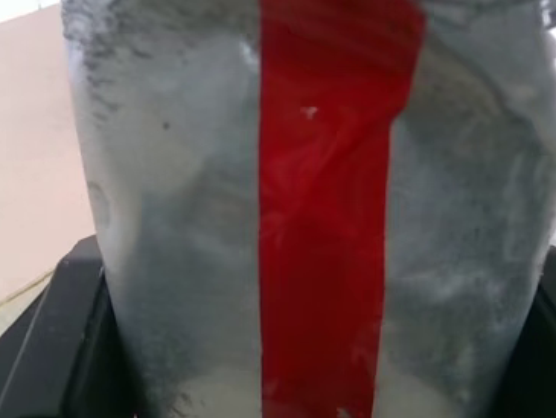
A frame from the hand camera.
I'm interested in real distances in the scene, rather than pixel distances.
point column 476, row 231 to point column 136, row 298 dist: 3cm
viewer distance to point column 311, row 308: 6cm
point column 64, row 269 camera distance: 7cm
